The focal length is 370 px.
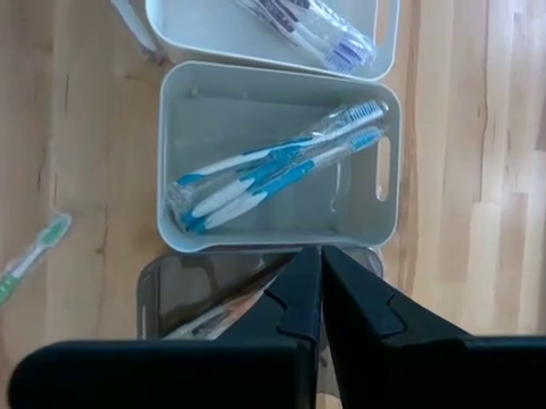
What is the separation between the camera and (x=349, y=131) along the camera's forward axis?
312mm

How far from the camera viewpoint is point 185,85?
30.8 centimetres

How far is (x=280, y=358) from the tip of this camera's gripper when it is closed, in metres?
0.075

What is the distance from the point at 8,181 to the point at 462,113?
1.497 feet

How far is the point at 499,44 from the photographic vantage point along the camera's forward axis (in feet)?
1.392

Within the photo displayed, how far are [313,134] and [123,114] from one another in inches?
6.59

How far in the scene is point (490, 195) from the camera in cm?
43.4

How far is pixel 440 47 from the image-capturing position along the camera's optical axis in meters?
0.405

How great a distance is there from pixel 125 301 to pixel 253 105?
0.706ft

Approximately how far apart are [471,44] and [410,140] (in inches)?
5.48

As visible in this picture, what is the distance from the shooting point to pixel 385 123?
31.3cm

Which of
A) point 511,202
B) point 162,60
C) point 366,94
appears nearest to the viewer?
point 366,94

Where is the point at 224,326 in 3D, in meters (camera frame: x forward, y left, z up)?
(0.321, 0.041, -0.104)

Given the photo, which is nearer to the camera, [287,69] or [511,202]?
[287,69]

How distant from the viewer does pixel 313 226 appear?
373 mm

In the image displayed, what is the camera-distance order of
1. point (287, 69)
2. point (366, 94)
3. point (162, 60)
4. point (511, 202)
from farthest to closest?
1. point (511, 202)
2. point (162, 60)
3. point (366, 94)
4. point (287, 69)

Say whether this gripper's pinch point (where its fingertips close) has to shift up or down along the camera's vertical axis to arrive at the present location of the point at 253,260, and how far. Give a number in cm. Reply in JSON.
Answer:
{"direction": "down", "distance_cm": 3.7}

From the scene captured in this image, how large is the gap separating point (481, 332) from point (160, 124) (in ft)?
1.428

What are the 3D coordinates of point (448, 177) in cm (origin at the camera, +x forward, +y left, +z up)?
(41.8, -20.3, 3.1)

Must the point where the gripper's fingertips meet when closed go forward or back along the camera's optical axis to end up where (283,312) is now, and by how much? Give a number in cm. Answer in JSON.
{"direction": "back", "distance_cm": 4.2}

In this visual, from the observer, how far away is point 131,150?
1.099ft

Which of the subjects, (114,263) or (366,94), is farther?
(114,263)

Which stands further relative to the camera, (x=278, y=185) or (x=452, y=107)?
(x=452, y=107)

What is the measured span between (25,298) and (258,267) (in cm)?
20.0

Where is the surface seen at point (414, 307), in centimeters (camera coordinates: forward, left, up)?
(6.9, -2.7, -1.9)

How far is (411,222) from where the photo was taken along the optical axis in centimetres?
40.9

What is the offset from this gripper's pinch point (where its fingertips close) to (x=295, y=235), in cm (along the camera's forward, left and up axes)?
(23.6, -0.4, -1.1)
